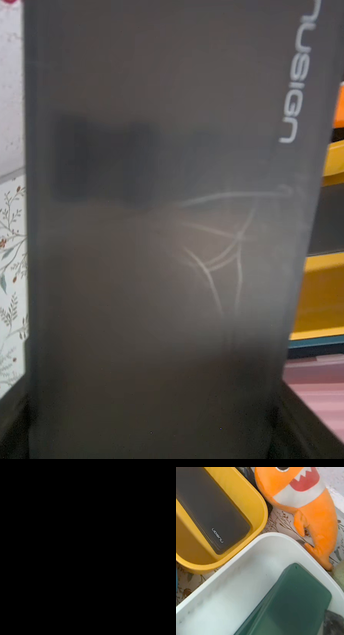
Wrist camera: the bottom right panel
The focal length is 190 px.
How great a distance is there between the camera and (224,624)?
278mm

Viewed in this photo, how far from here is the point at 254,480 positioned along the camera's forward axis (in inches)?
14.31

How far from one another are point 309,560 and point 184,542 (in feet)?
0.638

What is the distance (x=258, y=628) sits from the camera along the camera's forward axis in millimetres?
248

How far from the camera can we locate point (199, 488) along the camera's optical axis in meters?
0.314

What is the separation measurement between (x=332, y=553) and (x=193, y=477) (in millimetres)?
298

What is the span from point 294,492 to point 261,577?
14.5cm

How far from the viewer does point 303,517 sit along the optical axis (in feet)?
1.166

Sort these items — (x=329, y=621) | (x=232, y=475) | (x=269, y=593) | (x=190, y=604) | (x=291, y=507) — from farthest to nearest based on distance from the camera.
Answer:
(x=291, y=507) > (x=232, y=475) > (x=269, y=593) > (x=190, y=604) > (x=329, y=621)

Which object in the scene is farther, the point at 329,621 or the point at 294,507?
the point at 294,507

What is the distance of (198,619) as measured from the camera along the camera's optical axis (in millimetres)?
266

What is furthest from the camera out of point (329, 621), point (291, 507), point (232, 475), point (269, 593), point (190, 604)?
point (291, 507)

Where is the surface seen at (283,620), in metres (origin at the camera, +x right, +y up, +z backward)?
(0.027, -0.081, -0.261)

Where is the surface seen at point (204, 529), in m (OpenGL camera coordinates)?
(-0.090, 0.032, -0.292)

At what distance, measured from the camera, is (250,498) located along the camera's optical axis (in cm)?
31.1

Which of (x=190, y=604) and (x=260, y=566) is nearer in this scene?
(x=190, y=604)

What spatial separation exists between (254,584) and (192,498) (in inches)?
6.62

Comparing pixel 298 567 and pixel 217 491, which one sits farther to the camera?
pixel 217 491

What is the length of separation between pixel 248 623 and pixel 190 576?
0.106 metres

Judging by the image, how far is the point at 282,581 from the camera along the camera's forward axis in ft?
0.907

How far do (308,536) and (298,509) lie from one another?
6.0cm

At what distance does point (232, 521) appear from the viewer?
0.313 m

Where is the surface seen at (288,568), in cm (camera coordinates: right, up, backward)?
(3.8, -2.2, -28.7)
